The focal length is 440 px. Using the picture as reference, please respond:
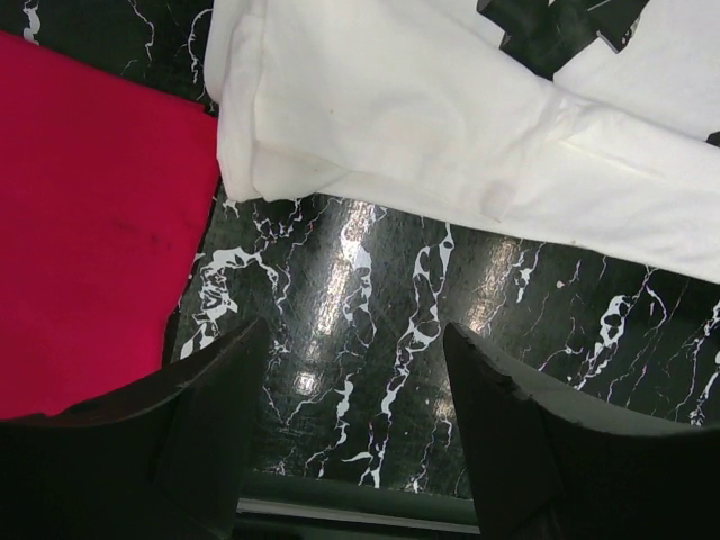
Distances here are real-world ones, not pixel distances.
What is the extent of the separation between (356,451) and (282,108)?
0.25m

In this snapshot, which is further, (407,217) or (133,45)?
(407,217)

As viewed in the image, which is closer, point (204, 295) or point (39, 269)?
point (39, 269)

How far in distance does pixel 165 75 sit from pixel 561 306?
309 millimetres

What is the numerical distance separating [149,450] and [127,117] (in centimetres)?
21.3

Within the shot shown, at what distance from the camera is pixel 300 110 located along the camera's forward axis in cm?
23.7

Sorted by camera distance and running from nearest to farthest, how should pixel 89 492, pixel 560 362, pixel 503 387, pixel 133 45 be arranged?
pixel 89 492 → pixel 503 387 → pixel 133 45 → pixel 560 362

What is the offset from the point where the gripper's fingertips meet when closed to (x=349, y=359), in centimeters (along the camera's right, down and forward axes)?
(-0.7, 4.1, 16.2)

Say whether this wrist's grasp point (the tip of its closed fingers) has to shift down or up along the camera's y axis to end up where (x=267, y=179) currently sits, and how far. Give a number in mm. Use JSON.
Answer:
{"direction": "up", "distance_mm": 68}

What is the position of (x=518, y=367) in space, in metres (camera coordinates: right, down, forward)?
(0.036, 0.022, 0.101)

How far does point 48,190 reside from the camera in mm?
229

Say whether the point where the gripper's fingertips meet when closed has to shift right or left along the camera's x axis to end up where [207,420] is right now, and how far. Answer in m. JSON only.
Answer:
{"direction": "left", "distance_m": 0.030}

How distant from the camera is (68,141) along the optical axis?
0.23 metres

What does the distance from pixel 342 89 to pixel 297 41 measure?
0.125 feet

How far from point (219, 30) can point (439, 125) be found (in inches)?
5.37

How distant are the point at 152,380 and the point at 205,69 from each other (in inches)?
7.54

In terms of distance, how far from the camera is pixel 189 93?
0.25 m

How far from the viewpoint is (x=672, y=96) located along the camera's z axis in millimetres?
302

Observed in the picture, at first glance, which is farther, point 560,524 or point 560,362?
point 560,362

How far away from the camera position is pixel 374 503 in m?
0.35

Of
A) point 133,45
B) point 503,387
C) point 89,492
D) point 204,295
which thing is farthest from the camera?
point 204,295

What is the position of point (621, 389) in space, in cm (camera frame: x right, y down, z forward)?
(22.0, 9.8, 36.8)

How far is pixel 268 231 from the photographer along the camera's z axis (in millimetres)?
276

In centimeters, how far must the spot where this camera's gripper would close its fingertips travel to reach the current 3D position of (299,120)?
13.8

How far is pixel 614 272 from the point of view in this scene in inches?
13.17

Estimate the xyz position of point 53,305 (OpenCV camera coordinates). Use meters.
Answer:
(-0.171, 0.017, 0.240)

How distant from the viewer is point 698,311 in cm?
36.1
